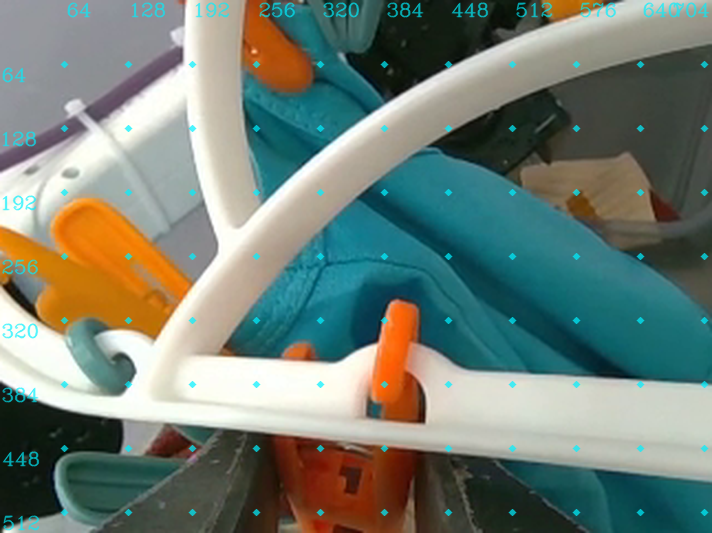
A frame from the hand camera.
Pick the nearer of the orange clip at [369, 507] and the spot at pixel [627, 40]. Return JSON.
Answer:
{"answer": "spot at pixel [627, 40]"}
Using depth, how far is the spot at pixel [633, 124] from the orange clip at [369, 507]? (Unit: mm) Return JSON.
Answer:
{"answer_mm": 660}
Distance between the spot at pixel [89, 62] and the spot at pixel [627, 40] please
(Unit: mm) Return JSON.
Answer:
{"answer_mm": 708}
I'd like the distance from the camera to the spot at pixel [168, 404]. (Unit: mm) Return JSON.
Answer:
{"answer_mm": 116}
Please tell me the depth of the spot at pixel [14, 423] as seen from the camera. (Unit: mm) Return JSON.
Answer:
{"answer_mm": 350}
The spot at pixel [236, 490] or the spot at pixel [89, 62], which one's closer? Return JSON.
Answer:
{"answer": "spot at pixel [236, 490]"}
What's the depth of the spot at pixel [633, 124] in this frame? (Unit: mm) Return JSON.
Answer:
{"answer_mm": 726}
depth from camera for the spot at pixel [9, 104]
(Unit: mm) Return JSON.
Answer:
{"answer_mm": 701}
